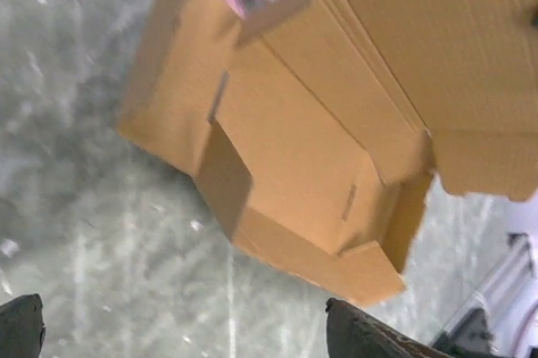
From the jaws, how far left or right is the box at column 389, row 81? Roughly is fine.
12 cm right

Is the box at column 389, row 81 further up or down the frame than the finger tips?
up

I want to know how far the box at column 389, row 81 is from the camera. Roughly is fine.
29 cm

